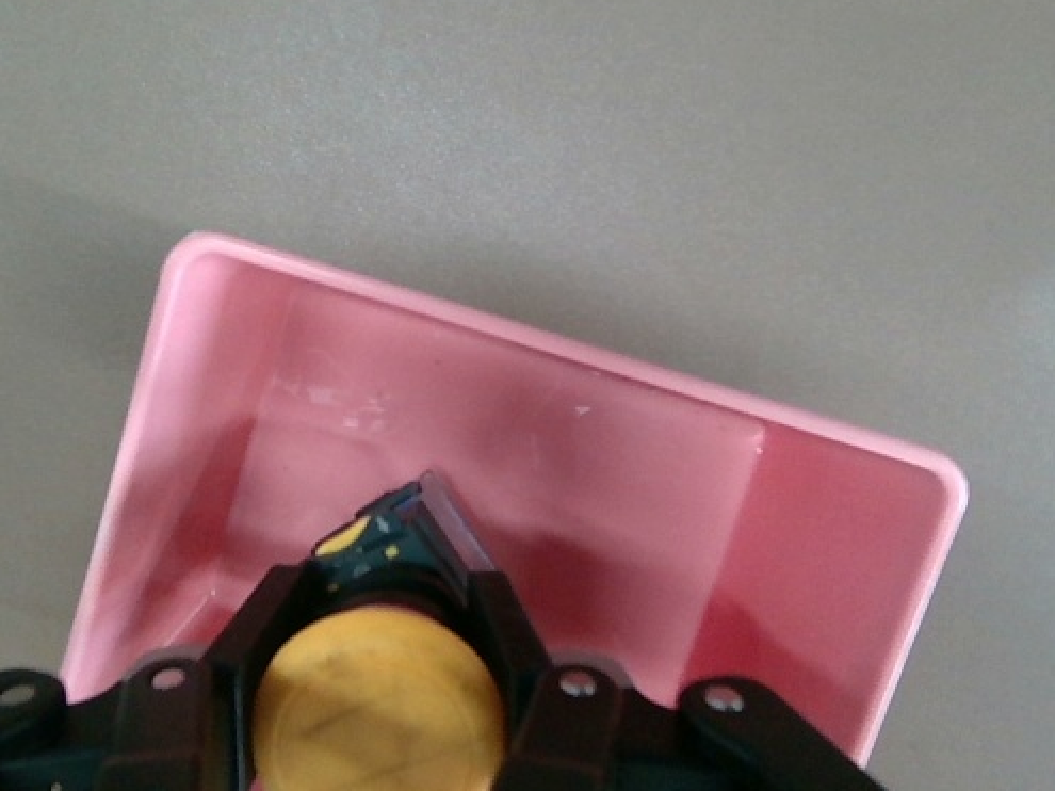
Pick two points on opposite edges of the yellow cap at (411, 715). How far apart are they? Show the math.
True size ≈ 3.7 cm
Edges: (254, 715), (501, 715)
Size in the image = 501 − 254 = 247 px
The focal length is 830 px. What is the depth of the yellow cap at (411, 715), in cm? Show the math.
Distance from the camera = focal length × true size / size in the image = 830 × 3.7 / 247 = 12.4 cm
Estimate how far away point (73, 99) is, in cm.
20.8
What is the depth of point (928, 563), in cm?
14.3
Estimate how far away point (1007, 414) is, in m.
0.21
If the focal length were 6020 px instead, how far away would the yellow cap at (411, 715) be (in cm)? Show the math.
Distance from the camera = focal length × true size / size in the image = 6020 × 3.7 / 247 = 90.2 cm
